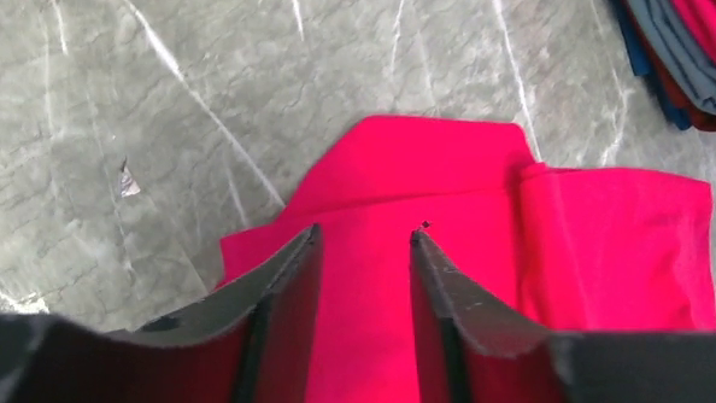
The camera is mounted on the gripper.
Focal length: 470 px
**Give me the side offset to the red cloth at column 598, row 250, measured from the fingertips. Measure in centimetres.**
Right: 15.3 centimetres.

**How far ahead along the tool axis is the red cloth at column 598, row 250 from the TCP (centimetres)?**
Approx. 9.2 centimetres.

